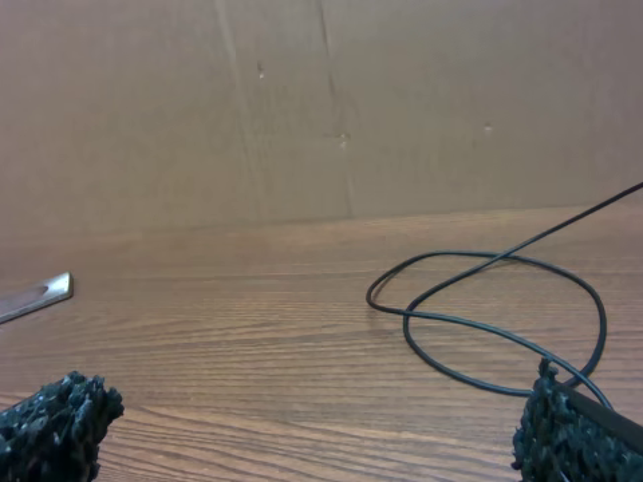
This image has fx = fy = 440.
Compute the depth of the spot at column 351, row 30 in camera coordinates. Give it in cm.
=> Approximately 54.5 centimeters
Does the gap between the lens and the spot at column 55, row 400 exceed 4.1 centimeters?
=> Yes
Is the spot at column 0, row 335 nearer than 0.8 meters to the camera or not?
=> Yes
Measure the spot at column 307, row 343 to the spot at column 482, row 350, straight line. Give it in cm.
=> Approximately 15.4 centimeters
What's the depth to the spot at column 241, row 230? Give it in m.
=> Approximately 0.689 meters
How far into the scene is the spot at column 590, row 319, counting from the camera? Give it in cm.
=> Approximately 36.8 centimeters
